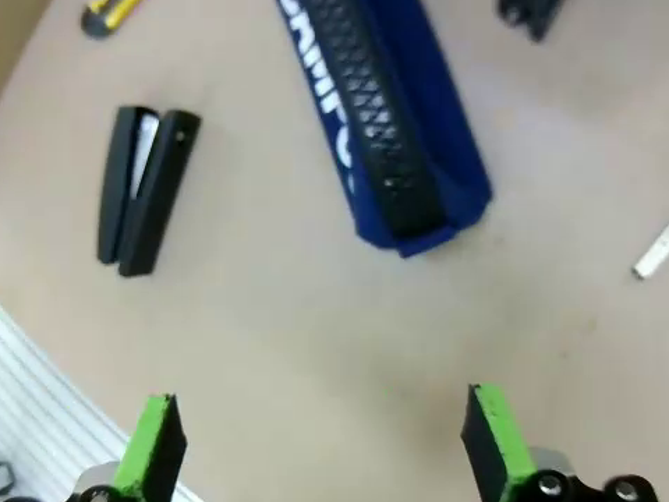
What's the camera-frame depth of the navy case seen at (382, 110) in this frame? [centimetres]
The camera is 22.1 centimetres from the navy case seen at (382, 110).
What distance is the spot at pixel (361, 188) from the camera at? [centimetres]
The depth is 24.6 centimetres.
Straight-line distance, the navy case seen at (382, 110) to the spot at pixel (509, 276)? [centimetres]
Close to 13.9 centimetres.
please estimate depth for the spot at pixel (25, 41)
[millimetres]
That's 367 millimetres.
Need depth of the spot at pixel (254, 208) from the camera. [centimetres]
Depth: 33.3 centimetres.
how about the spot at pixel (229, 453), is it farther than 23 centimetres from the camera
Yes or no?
Yes
